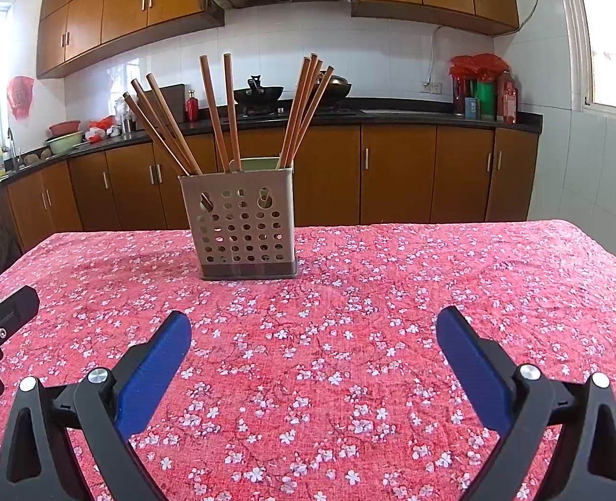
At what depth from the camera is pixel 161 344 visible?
3.51 inches

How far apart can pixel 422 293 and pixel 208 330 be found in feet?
0.80

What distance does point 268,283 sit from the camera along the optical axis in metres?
0.37

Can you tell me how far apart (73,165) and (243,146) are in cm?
123.7

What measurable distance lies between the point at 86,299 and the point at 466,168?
170.4cm

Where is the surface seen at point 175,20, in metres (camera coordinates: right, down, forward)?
(-0.821, -1.364, 1.251)

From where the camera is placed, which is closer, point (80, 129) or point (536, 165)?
point (536, 165)

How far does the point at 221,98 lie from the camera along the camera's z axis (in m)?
1.79

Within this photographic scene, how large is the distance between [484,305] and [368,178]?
50.20 inches

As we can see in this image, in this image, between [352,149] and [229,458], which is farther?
[352,149]

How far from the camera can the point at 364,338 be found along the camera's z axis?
27.4 cm

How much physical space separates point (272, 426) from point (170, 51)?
231.4cm

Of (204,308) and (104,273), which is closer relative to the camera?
(204,308)

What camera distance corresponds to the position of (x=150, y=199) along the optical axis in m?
1.54

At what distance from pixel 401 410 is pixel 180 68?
2.27 m

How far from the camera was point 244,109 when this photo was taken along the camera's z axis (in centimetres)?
155.6

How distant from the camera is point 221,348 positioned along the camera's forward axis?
0.26 metres

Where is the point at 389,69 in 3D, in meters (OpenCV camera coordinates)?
(0.553, -1.211, 1.671)

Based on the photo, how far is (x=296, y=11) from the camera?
58.84 inches

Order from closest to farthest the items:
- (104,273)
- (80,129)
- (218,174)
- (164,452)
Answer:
1. (164,452)
2. (218,174)
3. (104,273)
4. (80,129)

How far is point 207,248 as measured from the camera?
35.7 centimetres

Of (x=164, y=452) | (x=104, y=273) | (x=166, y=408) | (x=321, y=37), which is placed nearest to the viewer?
(x=164, y=452)

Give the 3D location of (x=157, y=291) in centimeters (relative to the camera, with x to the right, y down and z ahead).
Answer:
(-19.5, 5.7, 34.7)
